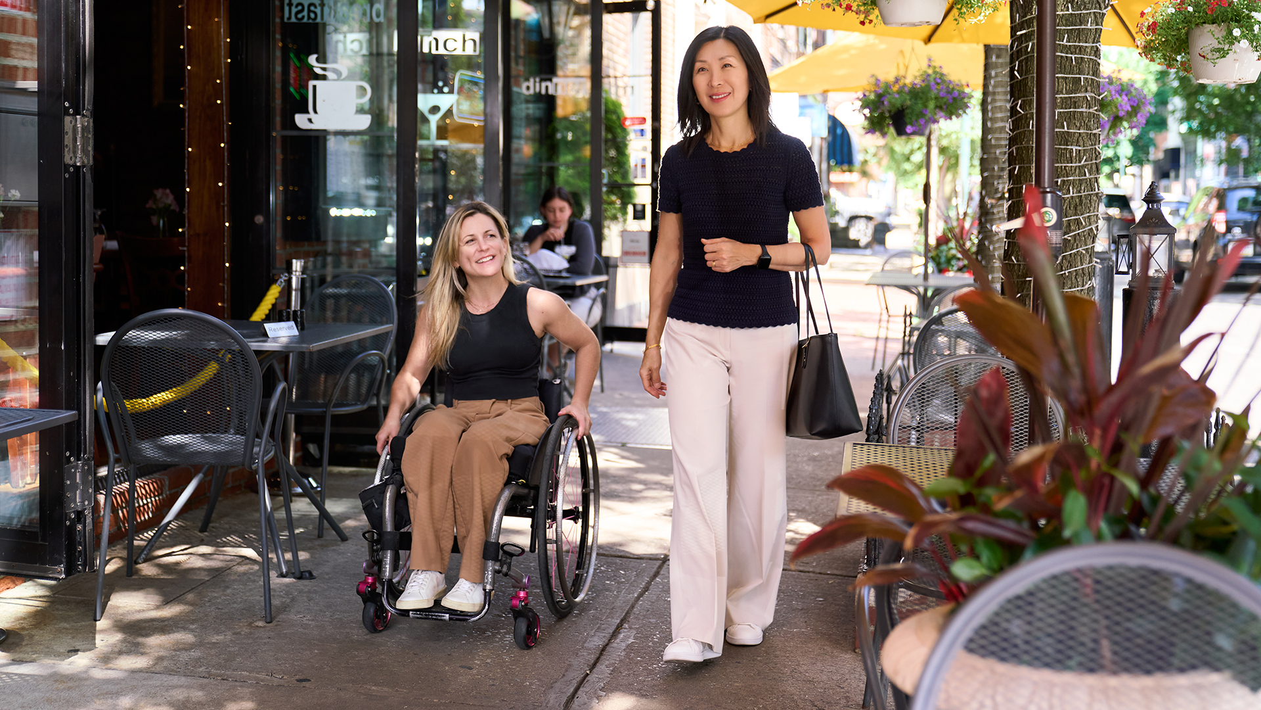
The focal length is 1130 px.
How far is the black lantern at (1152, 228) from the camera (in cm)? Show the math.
Edges: (1154, 181), (1149, 286)
Actual size ≈ 39.7 cm
Apparent size = √((1154 − 1149)² + (286 − 181)²) = 105 px
Distance = focal length × actual size ÷ apparent size = 1130 × 39.7 ÷ 105 = 427.2 cm
